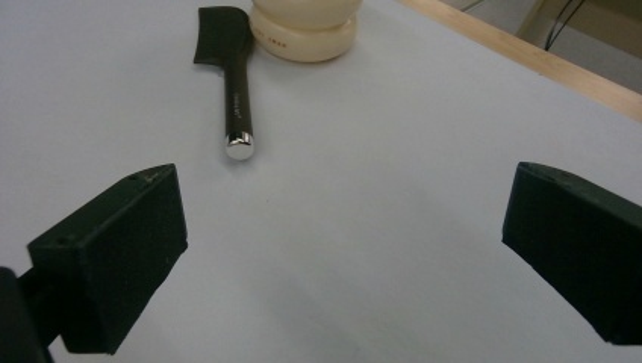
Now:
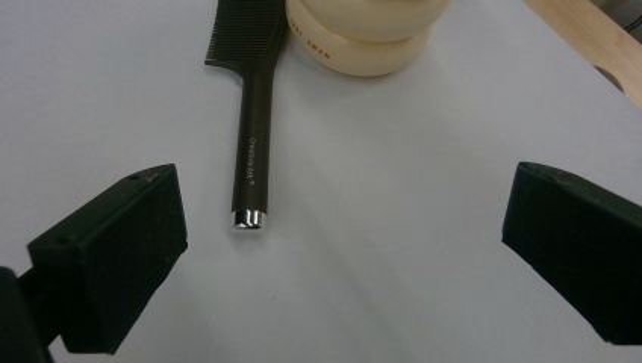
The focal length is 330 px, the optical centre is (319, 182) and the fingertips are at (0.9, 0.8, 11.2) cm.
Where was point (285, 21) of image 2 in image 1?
[250, 31]
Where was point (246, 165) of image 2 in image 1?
[233, 107]
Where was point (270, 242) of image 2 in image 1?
[259, 167]
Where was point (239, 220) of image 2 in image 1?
[233, 138]
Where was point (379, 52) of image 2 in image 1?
[322, 37]
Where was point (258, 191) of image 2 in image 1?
[245, 122]
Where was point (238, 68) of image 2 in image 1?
[219, 63]
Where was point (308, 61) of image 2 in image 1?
[271, 58]
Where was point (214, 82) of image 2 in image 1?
[201, 74]
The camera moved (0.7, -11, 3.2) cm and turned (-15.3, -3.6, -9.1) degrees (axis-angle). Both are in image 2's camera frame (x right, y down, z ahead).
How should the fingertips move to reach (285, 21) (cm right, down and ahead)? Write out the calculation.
Same point in image 1: (250, 31)
Lens distortion: small
With the camera's turn undone = (250, 31) rotated by (15.3, 3.6, 9.1) degrees = (297, -101)
Parallax in y = -101 − 21 = -122 px
Pixels from centre = -101 − 182 = -283 px
Depth = (focal length × move down − pixels from centre × move ahead) / parallax = (330 × (-11) − (-283) × 3.2) / (-122) = (-3630 − (-905.6)) / (-122) = -2724.4 / (-122) = 22.3 cm
Right of the camera = (x − centre x) × depth / focal length = (285 − 319) × 22.3 / 330 = -2.3 cm
Down from the camera = (y − centre y) × depth / focal length = (21 − 182) × 22.3 / 330 = -10.9 cm
Offset = (right, down, depth) − fingertips = (-2.3, -10.9, 22.3) − (0.9, 0.8, 11.2) = (-3.2, -11.7, 11.1) cm
Is that point where the fingertips would close? no
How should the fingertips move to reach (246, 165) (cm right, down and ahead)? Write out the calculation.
Same point in image 1: (233, 107)
Lens distortion: small
With the camera's turn undone = (233, 107) rotated by (15.3, 3.6, 9.1) degrees = (268, -5)
Parallax in y = -5 − 165 = -170 px
Pixels from centre = -5 − 182 = -187 px
Depth = (focal length × move down − pixels from centre × move ahead) / parallax = (330 × (-11) − (-187) × 3.2) / (-170) = (-3630 − (-598.4)) / (-170) = -3031.6 / (-170) = 17.8 cm
Right of the camera = (x − centre x) × depth / focal length = (246 − 319) × 17.8 / 330 = -3.9 cm
Down from the camera = (y − centre y) × depth / focal length = (165 − 182) × 17.8 / 330 = -0.9 cm
Offset = (right, down, depth) − fingertips = (-3.9, -0.9, 17.8) − (0.9, 0.8, 11.2) = (-4.8, -1.7, 6.6) cm
Is that point where the fingertips would close? no
